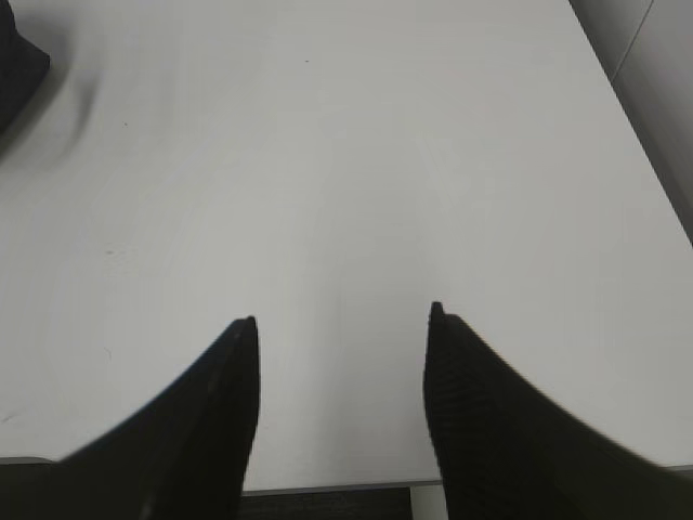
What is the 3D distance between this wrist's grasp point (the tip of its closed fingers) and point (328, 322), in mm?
240

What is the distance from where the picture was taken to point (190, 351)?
348 millimetres

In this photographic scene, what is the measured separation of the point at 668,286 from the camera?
372 mm

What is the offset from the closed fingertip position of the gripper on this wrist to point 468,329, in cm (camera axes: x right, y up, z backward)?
(2.6, 0.7, 1.1)

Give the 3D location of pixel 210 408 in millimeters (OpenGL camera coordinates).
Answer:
(-21, -26, -82)

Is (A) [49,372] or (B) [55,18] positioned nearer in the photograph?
(A) [49,372]

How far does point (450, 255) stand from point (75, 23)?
18.08 inches

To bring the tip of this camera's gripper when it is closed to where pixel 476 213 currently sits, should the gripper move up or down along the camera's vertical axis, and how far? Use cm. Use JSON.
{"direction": "up", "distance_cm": 4.6}

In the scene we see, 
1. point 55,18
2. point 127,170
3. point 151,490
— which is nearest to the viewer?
point 151,490

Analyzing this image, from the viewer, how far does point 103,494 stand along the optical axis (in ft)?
0.199

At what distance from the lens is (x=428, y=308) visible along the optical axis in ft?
1.196

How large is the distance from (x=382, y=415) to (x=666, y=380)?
0.178 m

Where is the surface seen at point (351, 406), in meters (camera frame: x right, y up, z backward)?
(0.001, -0.102, -0.326)

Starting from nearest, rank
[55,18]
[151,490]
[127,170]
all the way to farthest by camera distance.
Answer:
[151,490] < [127,170] < [55,18]

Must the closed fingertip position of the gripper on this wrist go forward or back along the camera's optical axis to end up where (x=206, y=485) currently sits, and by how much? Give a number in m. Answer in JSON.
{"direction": "back", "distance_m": 0.043}

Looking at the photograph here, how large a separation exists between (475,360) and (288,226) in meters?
0.318

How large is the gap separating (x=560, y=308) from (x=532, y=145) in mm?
154

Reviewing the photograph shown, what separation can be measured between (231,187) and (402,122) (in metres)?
0.160

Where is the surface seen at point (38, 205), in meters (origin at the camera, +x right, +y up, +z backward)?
(-0.242, 0.027, -0.418)

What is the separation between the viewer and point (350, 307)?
1.199 feet

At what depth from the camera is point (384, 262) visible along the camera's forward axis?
386mm

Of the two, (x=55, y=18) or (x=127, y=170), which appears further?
(x=55, y=18)

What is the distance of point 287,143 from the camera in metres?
0.456

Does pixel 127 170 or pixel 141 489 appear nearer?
pixel 141 489

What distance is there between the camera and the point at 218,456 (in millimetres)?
85

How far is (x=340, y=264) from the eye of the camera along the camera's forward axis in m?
0.385

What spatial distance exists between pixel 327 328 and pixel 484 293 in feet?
0.368
